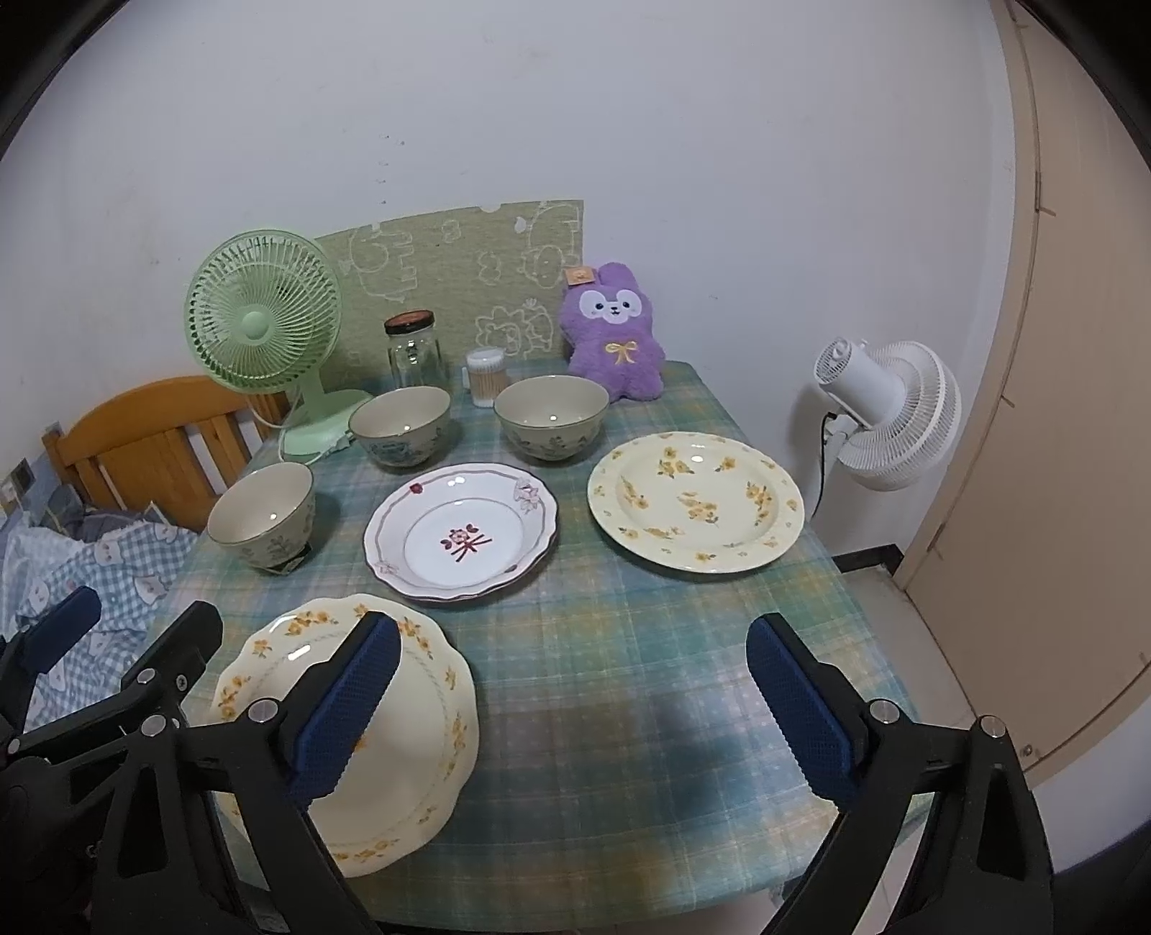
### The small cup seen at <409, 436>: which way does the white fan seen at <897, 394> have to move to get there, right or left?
left

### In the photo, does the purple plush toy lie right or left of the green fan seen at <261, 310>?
right

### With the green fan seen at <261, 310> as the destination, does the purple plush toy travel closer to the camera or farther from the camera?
closer

